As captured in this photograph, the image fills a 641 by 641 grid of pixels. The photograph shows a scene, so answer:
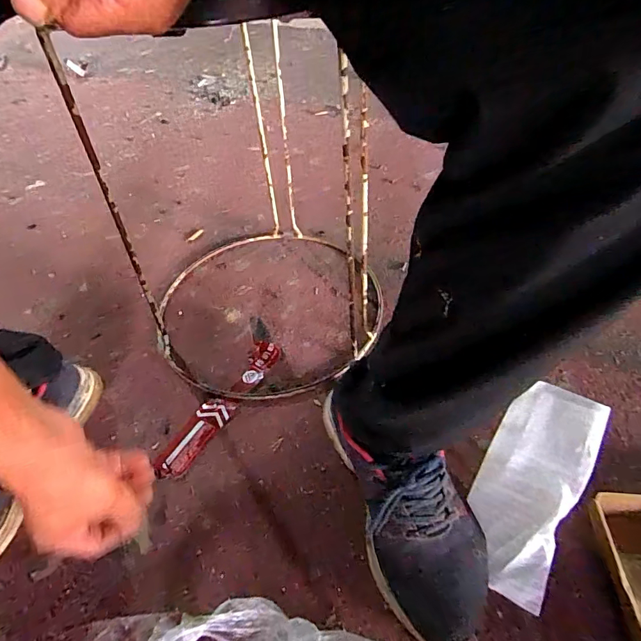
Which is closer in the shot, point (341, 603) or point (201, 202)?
point (341, 603)

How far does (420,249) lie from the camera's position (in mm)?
283

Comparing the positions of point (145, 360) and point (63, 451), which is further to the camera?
point (145, 360)

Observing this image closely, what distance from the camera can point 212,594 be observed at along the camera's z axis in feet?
1.389

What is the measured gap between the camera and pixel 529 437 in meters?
0.429

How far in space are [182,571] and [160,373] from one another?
0.876 ft

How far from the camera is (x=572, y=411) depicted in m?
0.416

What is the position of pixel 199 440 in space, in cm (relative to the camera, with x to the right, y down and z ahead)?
(-15.2, 15.1, 53.7)

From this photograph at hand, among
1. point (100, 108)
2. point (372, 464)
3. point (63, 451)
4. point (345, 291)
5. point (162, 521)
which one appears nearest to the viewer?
point (63, 451)

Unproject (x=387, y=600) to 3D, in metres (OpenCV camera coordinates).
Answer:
(0.064, 0.267, 0.407)

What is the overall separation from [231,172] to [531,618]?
939 millimetres

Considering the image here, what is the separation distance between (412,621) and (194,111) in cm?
128.2

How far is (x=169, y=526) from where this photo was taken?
0.474m

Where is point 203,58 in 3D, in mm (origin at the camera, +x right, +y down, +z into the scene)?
(-418, -937, 1524)

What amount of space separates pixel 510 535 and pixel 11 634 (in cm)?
49.2

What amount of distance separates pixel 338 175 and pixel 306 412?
2.516ft

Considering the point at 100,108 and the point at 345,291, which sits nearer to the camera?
the point at 345,291

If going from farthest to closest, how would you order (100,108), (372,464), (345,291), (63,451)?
(100,108), (345,291), (372,464), (63,451)

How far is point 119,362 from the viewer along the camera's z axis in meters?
0.636

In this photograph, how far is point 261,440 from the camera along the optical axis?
53.7 centimetres

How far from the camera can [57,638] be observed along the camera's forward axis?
40.7 centimetres

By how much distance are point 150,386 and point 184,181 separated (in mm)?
551

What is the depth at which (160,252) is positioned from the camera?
0.805 meters
